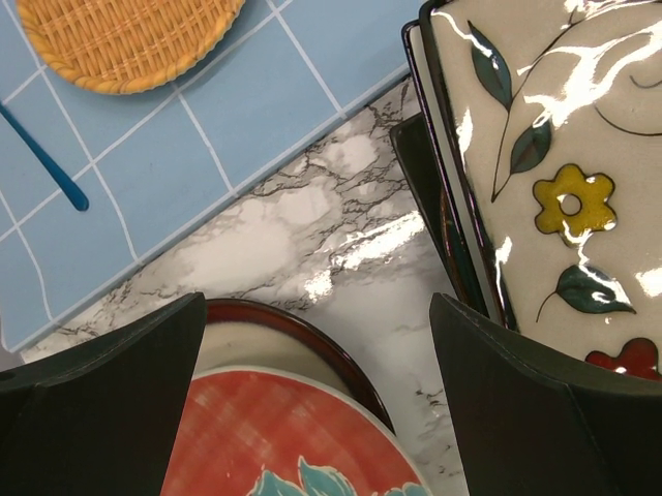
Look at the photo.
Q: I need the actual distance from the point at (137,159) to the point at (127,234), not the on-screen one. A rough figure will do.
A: 5 cm
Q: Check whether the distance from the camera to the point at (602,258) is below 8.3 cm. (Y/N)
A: N
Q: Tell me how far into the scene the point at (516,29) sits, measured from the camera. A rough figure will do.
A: 17 cm
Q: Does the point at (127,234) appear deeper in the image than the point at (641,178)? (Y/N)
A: Y
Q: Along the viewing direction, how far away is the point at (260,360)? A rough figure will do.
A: 25 cm
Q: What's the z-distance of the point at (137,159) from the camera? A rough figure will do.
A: 28 cm
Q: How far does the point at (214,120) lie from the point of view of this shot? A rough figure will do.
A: 26 cm
